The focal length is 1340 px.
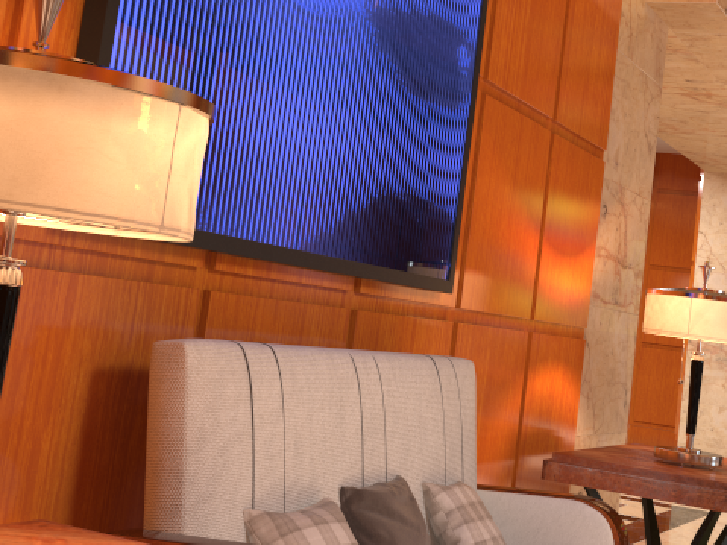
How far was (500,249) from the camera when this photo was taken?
4.94 meters

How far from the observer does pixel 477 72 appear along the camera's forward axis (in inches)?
174

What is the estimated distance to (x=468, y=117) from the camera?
439 centimetres

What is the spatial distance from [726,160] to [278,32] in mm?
9090

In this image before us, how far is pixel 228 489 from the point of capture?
278 centimetres

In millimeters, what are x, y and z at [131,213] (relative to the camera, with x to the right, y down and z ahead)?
(-264, -68, 1530)

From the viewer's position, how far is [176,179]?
5.23 ft

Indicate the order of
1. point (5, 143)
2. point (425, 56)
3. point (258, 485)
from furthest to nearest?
point (425, 56) → point (258, 485) → point (5, 143)

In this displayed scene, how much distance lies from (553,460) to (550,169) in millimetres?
1140

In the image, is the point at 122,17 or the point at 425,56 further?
the point at 425,56

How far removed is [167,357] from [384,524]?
80 cm

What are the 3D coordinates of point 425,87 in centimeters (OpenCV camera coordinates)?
(19, -56, 406)

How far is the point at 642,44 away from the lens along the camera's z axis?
6631 mm

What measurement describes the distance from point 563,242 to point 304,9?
2.54 meters

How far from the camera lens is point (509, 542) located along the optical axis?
4028 millimetres

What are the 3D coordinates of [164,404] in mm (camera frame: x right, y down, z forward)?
(-394, 258, 2709)

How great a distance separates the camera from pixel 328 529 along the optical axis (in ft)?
9.54

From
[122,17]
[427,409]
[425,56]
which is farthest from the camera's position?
[425,56]

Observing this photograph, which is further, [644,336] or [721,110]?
[644,336]

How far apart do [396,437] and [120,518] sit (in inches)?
32.3

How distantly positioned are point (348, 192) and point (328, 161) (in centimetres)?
15

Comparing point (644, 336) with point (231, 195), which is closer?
point (231, 195)

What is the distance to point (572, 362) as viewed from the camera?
5.89 meters
